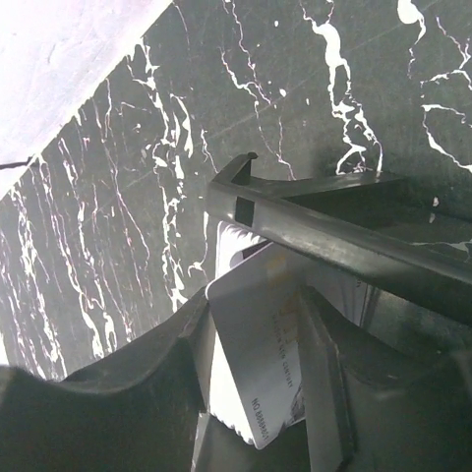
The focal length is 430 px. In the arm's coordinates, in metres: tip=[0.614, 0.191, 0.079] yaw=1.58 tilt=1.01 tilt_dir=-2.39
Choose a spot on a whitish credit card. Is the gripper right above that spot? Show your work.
Whitish credit card: at (262, 369)
Spot straight below the gripper: (349, 266)
Offset right in the picture ≈ 0.007 m (measured parallel to the ground, though from here the point appears left of the landing spot)
Offset up in the picture ≈ -0.024 m
Picture right, in the arm's axes = (cos(yaw), sin(yaw)) = (cos(1.58), sin(1.58)) = (-0.009, 1.000)
Picture up, in the arm's axes = (-sin(yaw), cos(yaw)) = (-1.000, -0.009)
Move = offset right · picture right + offset up · picture up = 0.007 · (-0.009, 1.000) + (-0.024) · (-1.000, -0.009) = (0.024, 0.007) m
Goal = tip + move = (0.614, 0.191) + (0.024, 0.007) = (0.638, 0.198) m
Distance to move = √(0.024² + 0.007²) = 0.025 m
Lined up (within 0.02 m)? 0.025 ≥ 0.02, so no
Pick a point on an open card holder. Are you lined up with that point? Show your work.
Open card holder: at (357, 237)
Spot straight below the gripper: (349, 266)
Offset right in the picture ≈ 0.049 m
Offset up in the picture ≈ 0.030 m
Picture right, in the arm's axes = (cos(yaw), sin(yaw)) = (cos(1.58), sin(1.58)) = (-0.009, 1.000)
Picture up, in the arm's axes = (-sin(yaw), cos(yaw)) = (-1.000, -0.009)
Move = offset right · picture right + offset up · picture up = 0.049 · (-0.009, 1.000) + 0.030 · (-1.000, -0.009) = (-0.030, 0.049) m
Goal = tip + move = (0.614, 0.191) + (-0.030, 0.049) = (0.584, 0.240) m
Distance to move = √((-0.030)² + 0.049²) = 0.057 m
Lined up (within 0.02 m)? 0.057 ≥ 0.02, so no
